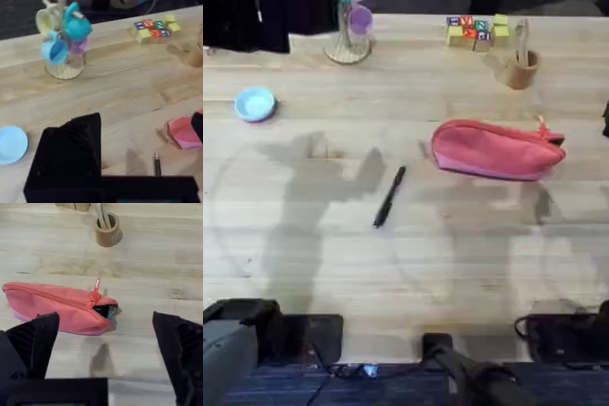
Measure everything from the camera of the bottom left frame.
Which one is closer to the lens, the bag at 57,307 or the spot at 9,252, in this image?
bag at 57,307
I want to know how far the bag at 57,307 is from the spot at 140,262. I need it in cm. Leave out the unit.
23.0
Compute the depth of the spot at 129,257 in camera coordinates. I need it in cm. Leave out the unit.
50.0
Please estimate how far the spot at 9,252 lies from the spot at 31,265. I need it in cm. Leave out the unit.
7.2
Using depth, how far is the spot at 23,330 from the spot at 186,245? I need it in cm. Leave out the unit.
46.9
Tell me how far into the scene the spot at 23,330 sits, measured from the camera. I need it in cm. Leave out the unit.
15.1
